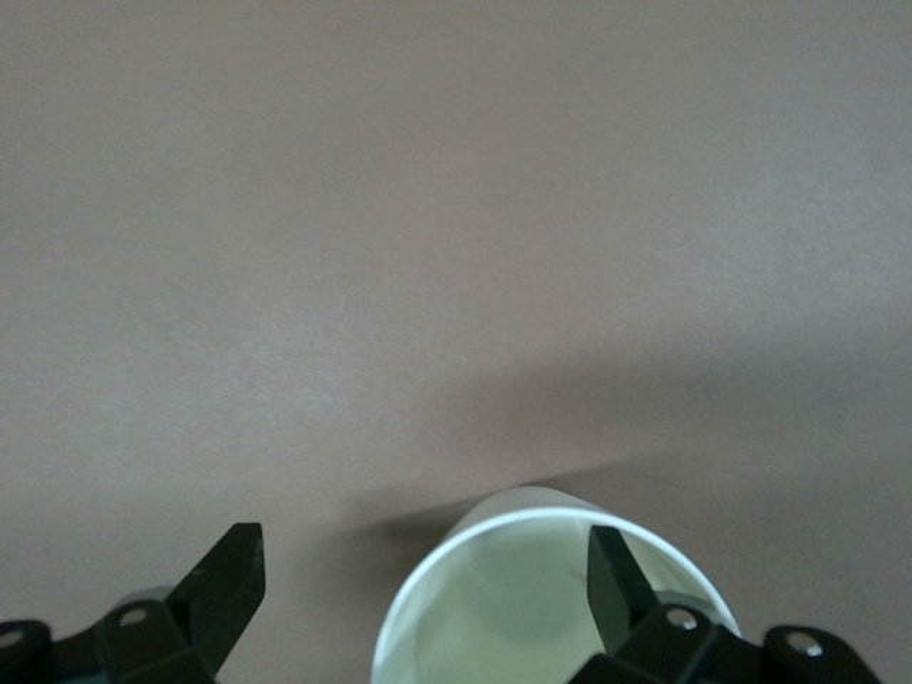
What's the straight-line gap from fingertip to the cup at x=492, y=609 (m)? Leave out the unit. 0.044
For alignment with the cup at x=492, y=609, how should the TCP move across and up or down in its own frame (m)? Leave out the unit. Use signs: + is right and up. [0.021, -0.030]
